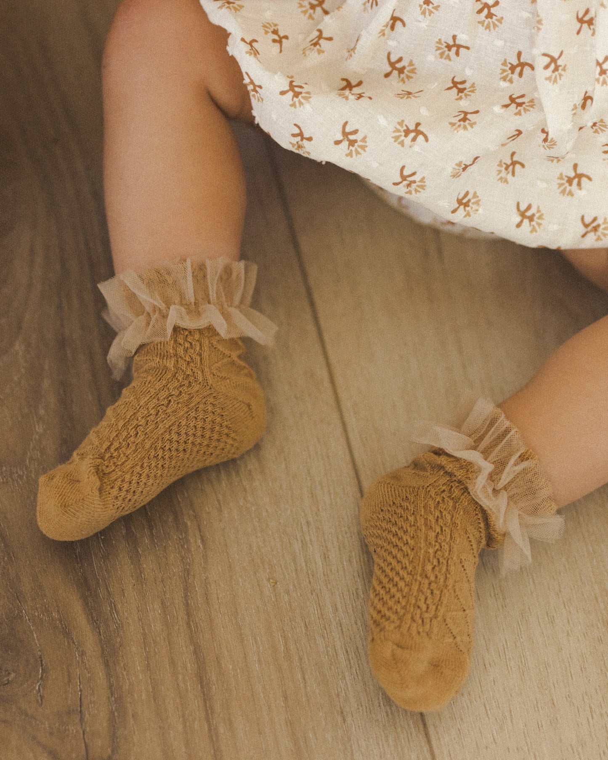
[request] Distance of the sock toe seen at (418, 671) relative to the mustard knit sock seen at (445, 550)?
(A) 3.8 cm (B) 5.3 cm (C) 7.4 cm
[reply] (B) 5.3 cm
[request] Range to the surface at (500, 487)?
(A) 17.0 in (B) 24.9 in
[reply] (A) 17.0 in
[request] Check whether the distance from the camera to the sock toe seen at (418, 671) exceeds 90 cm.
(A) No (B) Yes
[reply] (A) No
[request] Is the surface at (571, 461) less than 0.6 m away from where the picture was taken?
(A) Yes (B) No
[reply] (A) Yes
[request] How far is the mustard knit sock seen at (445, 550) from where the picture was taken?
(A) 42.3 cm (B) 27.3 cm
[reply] (A) 42.3 cm
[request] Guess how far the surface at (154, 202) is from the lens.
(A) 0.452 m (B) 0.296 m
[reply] (A) 0.452 m
